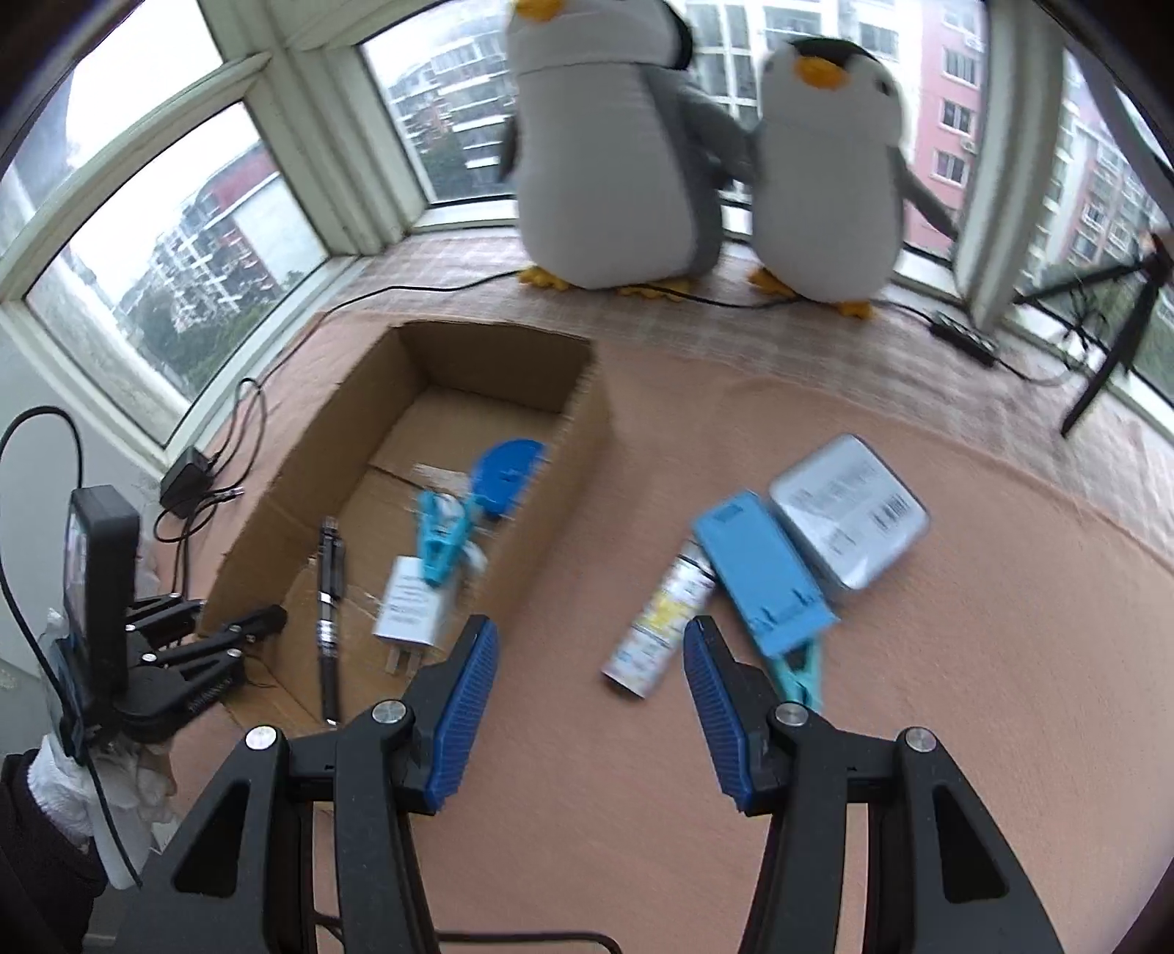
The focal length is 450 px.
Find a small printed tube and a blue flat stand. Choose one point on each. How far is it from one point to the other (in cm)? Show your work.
Small printed tube: at (661, 624), depth ≈ 20.6 cm
Blue flat stand: at (764, 573), depth ≈ 19.8 cm
Difference in the image plane ≈ 5.3 cm
Depth difference = 20.6 - 19.8 = 0.8 cm
Distance = sqrt(difference in the image plane^2 + depth difference^2) = sqrt(5.3^2 + 0.8^2) = 5.4 cm
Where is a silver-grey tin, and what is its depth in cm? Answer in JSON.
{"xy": [848, 511], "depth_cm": 19.7}
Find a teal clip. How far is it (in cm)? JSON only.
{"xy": [800, 676], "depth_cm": 17.8}
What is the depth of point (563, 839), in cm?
17.2
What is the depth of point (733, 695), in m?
0.082
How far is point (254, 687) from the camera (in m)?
0.206
